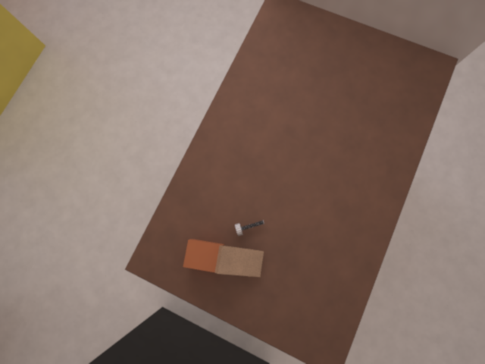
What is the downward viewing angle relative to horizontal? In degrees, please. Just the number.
79
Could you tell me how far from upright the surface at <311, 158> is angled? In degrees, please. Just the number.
90
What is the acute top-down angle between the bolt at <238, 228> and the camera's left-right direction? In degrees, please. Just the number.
17
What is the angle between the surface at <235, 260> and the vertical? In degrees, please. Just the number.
55
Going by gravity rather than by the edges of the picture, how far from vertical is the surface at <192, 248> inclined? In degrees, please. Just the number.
90
